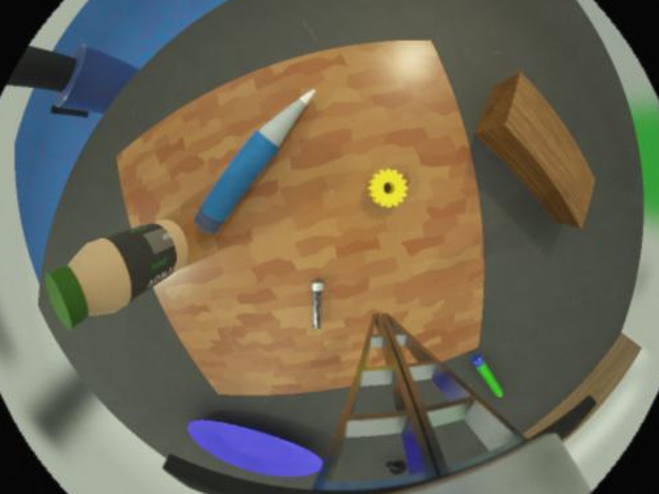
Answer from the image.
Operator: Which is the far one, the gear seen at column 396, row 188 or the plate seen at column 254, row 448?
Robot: The plate.
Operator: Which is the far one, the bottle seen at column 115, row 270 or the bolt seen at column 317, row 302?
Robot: The bolt.
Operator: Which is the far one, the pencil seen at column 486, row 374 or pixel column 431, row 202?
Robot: The pencil seen at column 486, row 374.
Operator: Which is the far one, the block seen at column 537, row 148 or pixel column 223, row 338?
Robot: Pixel column 223, row 338.
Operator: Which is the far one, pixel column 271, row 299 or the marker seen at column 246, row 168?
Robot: Pixel column 271, row 299.
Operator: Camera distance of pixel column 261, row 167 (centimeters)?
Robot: The camera is 12.0 cm from pixel column 261, row 167.
